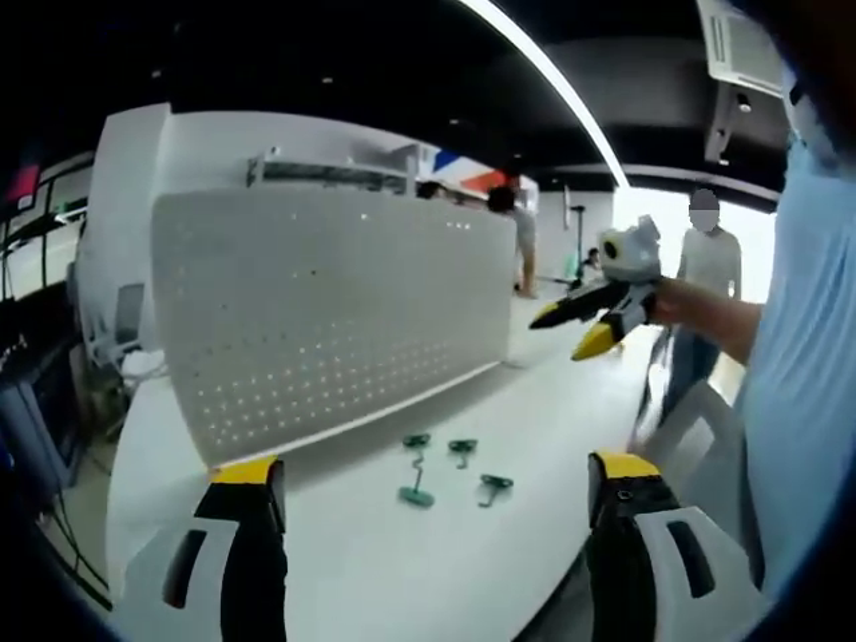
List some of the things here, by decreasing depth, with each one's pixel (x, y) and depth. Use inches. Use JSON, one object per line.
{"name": "green hook", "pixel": [464, 448], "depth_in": 15.7}
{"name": "white pegboard", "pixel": [285, 314], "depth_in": 13.2}
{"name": "green hook", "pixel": [495, 484], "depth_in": 12.6}

